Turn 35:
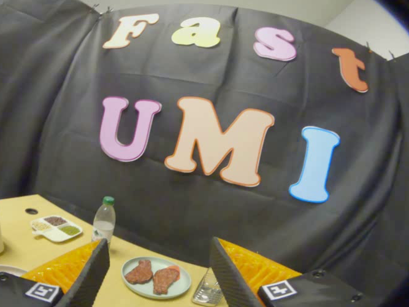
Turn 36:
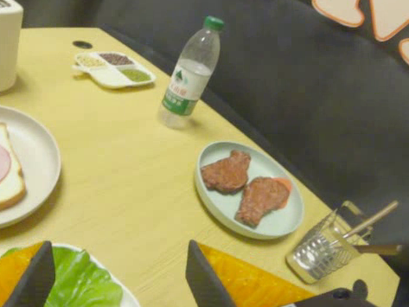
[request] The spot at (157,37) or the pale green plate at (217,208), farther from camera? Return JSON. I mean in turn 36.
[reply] {"answer": "spot at (157,37)"}
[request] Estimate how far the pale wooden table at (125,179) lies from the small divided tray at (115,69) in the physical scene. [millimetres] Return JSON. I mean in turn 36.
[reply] {"answer_mm": 324}
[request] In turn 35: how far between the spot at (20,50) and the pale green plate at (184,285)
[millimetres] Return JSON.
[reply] {"answer_mm": 1327}
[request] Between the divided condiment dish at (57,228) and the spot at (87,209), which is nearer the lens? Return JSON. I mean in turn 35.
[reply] {"answer": "divided condiment dish at (57,228)"}
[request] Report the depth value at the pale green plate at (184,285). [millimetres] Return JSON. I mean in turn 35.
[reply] {"answer_mm": 463}
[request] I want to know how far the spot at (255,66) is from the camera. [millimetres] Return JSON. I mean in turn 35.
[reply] {"answer_mm": 690}
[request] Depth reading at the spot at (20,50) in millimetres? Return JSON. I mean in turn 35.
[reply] {"answer_mm": 525}
